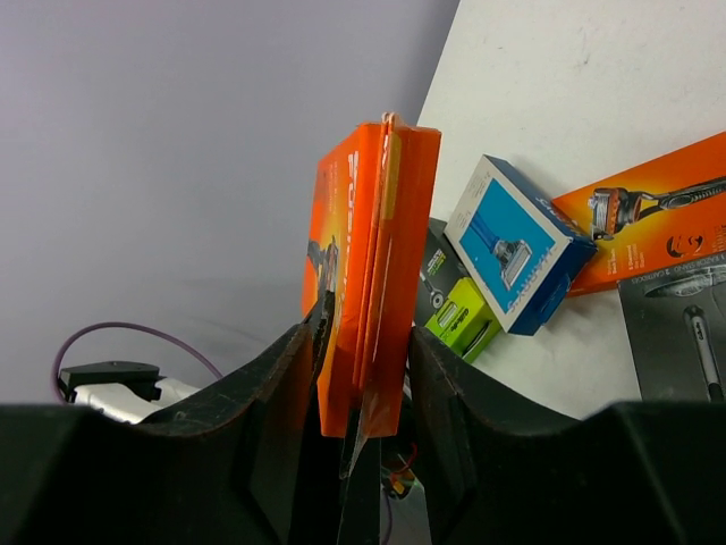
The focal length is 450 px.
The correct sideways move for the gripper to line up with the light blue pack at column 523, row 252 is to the right.
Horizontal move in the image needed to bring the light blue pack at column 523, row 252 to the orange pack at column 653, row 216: right.
